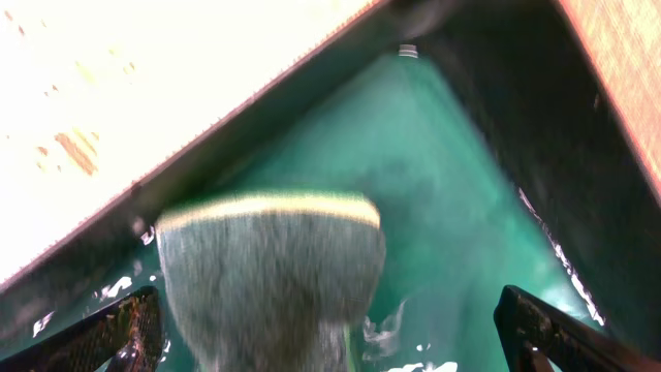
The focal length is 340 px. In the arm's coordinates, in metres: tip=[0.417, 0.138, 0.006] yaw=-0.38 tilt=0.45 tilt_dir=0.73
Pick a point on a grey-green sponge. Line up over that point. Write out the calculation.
Grey-green sponge: at (270, 279)
Where the gripper would land: (327, 305)
Gap right in the image: about -0.017 m
Gap up in the image: about 0.012 m
Image right, in the arm's axes = (cos(yaw), sin(yaw)) = (cos(-0.38), sin(-0.38)) = (0.929, -0.371)
Image up, in the arm's axes = (-sin(yaw), cos(yaw)) = (0.371, 0.929)
Move = gap right * image right + gap up * image up = -0.017 * (0.929, -0.371) + 0.012 * (0.371, 0.929) = (-0.011, 0.017) m
New position = tip + move = (0.417, 0.138) + (-0.011, 0.017) = (0.406, 0.155) m
Distance to move = sqrt((-0.011)^2 + 0.017^2) = 0.02025 m
Lined up to begin with (within 0.02 m)? 0.02025 >= 0.02, so no
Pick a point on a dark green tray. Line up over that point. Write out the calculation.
Dark green tray: at (434, 164)
Where the gripper would land: (327, 305)
Gap right in the image: about 0.040 m
Gap up in the image: about 0.041 m
Image right, in the arm's axes = (cos(yaw), sin(yaw)) = (cos(-0.38), sin(-0.38)) = (0.929, -0.371)
Image up, in the arm's axes = (-sin(yaw), cos(yaw)) = (0.371, 0.929)
Move = gap right * image right + gap up * image up = 0.040 * (0.929, -0.371) + 0.041 * (0.371, 0.929) = (0.052, 0.023) m
New position = tip + move = (0.417, 0.138) + (0.052, 0.023) = (0.469, 0.161) m
Distance to move = sqrt(0.052^2 + 0.023^2) = 0.057 m
Lined up to begin with (within 0.02 m)? 0.057 >= 0.02, so no
